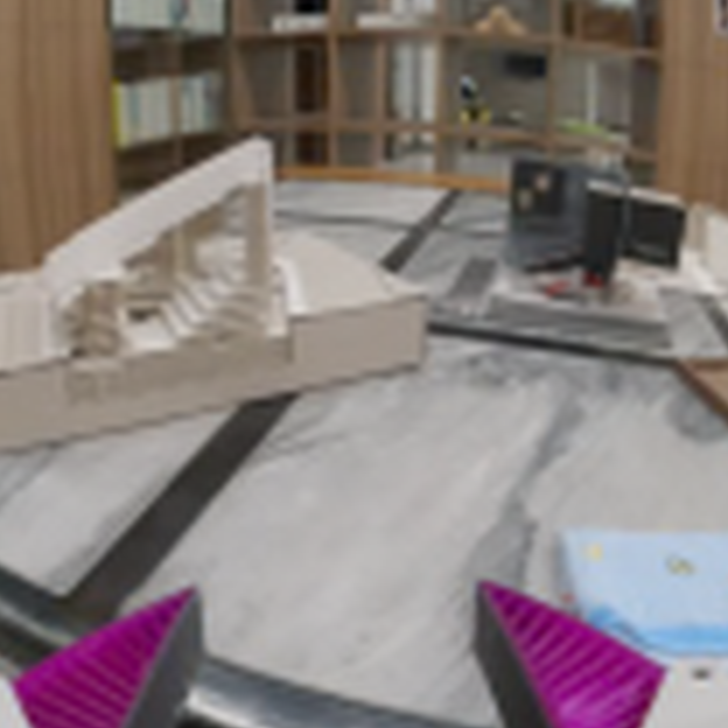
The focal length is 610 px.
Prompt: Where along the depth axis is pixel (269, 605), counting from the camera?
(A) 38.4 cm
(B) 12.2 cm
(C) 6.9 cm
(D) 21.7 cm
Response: (A)

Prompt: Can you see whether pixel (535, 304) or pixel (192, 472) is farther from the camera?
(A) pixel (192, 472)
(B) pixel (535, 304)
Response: (B)

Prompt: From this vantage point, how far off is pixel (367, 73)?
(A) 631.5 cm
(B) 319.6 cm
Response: (B)

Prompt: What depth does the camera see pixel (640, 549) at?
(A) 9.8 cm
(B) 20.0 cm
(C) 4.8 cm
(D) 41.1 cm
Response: (D)

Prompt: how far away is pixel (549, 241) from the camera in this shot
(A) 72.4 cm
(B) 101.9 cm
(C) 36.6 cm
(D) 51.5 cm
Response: (B)

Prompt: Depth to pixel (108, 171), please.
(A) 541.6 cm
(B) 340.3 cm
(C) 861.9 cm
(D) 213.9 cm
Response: (D)

